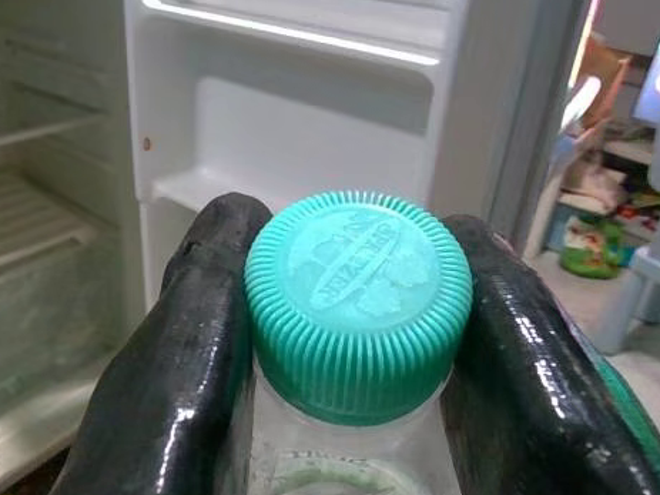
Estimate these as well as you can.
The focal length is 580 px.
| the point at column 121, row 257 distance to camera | 84.3 cm. |
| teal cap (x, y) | column 357, row 297 |
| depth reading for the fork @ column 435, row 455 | Not in frame. |
